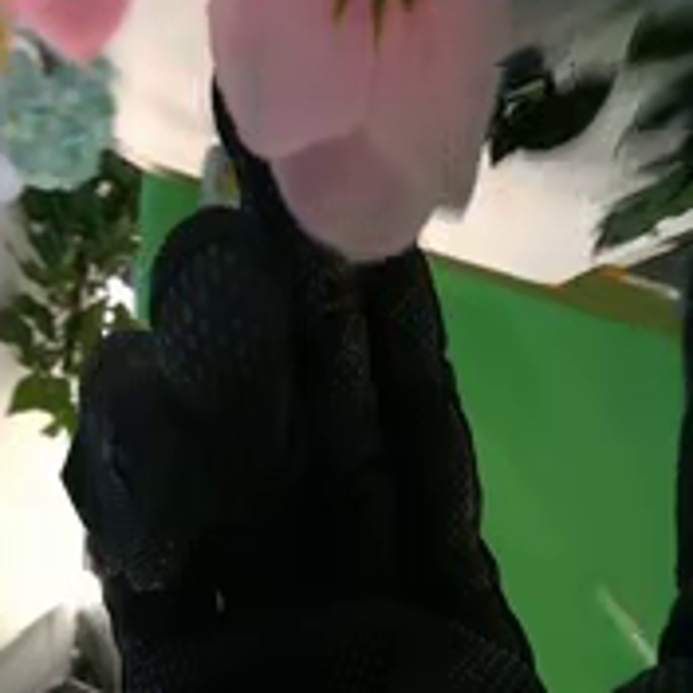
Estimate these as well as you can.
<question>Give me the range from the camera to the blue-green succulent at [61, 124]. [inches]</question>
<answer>6.7 in.</answer>
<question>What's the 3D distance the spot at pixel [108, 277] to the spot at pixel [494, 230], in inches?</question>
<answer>The distance is about 120.4 in.</answer>
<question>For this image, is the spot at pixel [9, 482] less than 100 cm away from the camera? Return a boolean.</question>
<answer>false</answer>
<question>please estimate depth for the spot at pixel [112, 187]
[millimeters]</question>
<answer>2636 mm, roughly.</answer>
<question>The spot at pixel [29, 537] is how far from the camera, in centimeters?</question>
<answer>About 289.4 cm.</answer>
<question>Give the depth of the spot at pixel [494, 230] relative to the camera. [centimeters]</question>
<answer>I'd say 22.4 cm.</answer>
